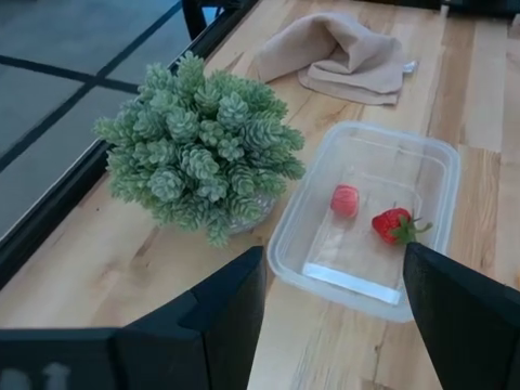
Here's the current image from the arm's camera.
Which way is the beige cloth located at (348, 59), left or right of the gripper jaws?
Right
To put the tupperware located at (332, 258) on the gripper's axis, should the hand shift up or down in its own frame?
Down
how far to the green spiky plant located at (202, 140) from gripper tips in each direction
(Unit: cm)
Left 7.8 cm, then up 1.1 cm, then forward 14.2 cm
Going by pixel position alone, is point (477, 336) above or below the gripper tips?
Below
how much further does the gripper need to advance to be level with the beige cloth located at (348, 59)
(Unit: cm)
38.3 cm
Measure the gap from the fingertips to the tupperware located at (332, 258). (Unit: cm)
20.5 cm
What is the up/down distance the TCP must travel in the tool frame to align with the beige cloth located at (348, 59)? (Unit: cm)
Up 7.0 cm
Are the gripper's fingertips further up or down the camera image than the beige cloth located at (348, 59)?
Down
